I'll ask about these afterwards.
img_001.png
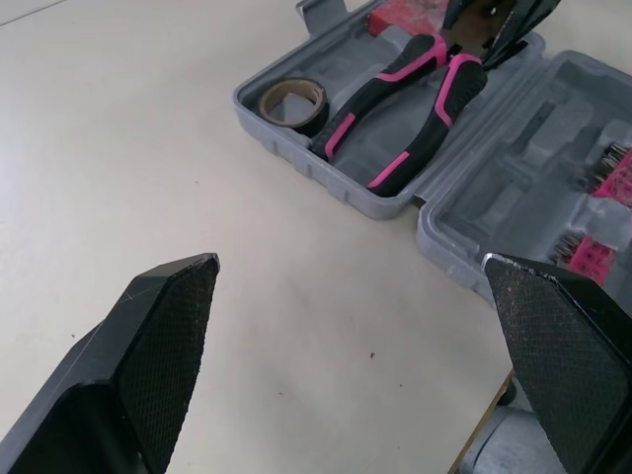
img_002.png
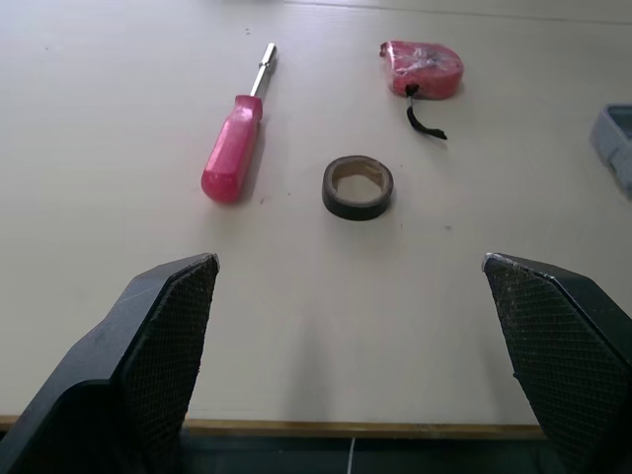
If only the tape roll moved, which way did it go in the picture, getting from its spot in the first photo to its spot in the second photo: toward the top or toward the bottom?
toward the bottom
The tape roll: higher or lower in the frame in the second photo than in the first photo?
lower
